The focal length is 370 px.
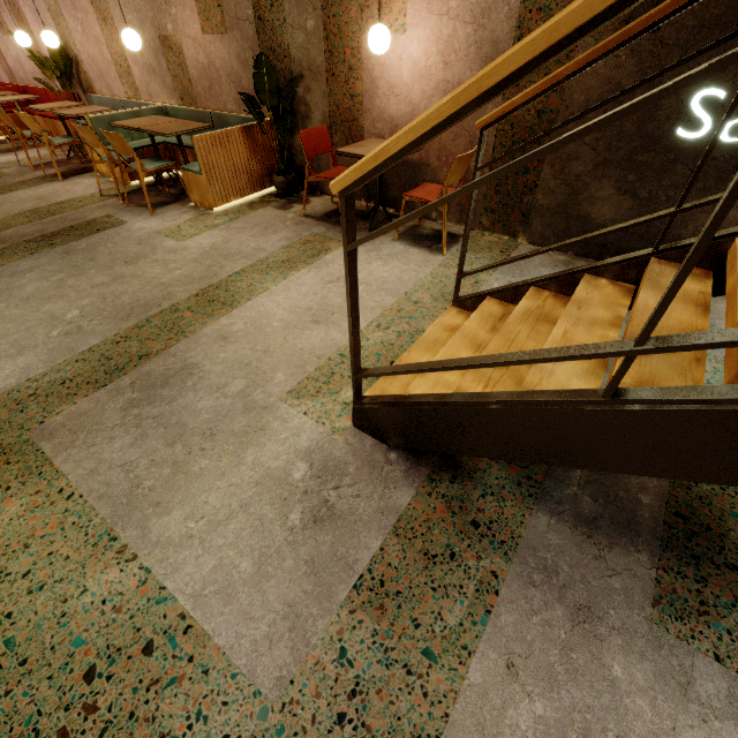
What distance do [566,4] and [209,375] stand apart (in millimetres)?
3680

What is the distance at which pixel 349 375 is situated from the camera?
2.42m

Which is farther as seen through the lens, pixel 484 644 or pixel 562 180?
pixel 562 180

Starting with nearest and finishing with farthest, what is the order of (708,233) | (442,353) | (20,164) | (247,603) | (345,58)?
(708,233), (247,603), (442,353), (345,58), (20,164)

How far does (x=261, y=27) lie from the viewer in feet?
13.6

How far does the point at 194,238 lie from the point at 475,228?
307 cm

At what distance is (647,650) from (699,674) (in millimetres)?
159

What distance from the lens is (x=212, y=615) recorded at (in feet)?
4.75

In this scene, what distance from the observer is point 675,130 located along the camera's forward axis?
8.95 feet

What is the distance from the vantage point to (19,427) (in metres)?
2.14

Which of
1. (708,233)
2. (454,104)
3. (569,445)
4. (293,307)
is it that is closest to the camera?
(708,233)

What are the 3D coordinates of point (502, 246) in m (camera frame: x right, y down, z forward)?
(1.36, -1.25, 3.77)

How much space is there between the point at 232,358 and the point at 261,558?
1.40m

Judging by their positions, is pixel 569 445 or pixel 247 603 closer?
pixel 569 445

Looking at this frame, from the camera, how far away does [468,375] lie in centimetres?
171

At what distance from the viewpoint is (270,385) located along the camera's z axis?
236 cm

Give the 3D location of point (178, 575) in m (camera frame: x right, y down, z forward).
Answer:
(-0.80, 0.87, 1.55)

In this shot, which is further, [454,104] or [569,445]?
[569,445]

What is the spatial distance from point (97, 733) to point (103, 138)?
6.68 m

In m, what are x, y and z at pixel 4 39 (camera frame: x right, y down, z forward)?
(-7.45, -6.72, 7.54)

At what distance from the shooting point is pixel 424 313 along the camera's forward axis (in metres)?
2.92

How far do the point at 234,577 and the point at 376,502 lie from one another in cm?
68

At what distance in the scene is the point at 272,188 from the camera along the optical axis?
17.0 feet
